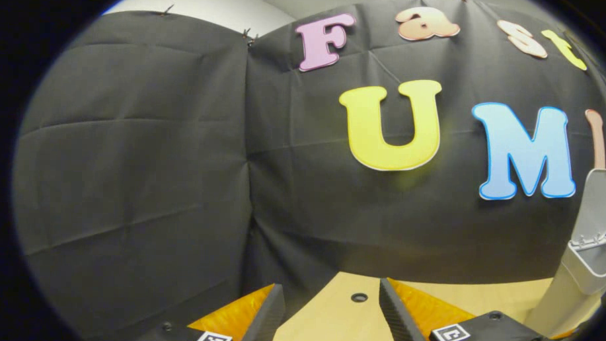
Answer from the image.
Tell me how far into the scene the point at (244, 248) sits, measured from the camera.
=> The point at (244, 248) is at a depth of 37.0in.
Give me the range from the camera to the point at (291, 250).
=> The z-distance from the camera to the point at (291, 250) is 35.7in.
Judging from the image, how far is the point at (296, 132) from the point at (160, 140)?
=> The vector from the point at (296, 132) to the point at (160, 140) has a length of 22.0in.
